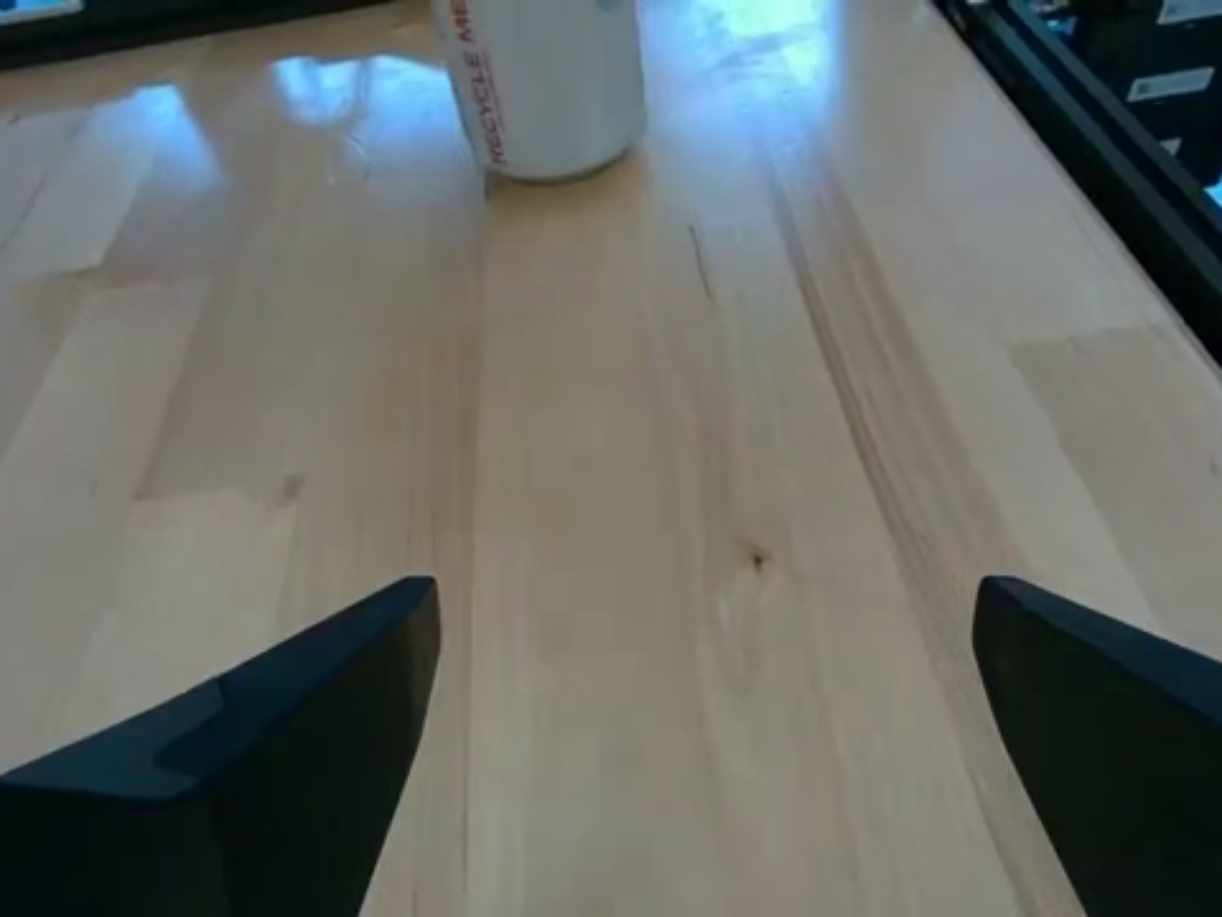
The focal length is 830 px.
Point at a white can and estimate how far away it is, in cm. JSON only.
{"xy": [553, 90], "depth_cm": 26.2}
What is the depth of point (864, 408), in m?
0.205
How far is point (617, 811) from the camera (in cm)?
15.3
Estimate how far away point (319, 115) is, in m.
0.337
